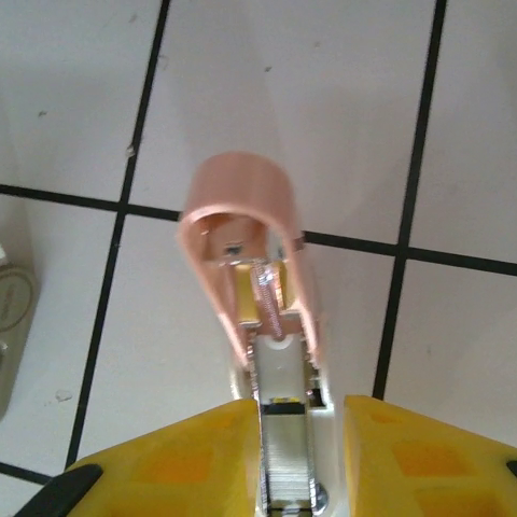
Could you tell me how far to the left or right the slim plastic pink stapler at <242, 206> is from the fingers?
Left: 1.0cm.
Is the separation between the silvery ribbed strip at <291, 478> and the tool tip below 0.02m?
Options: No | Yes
No
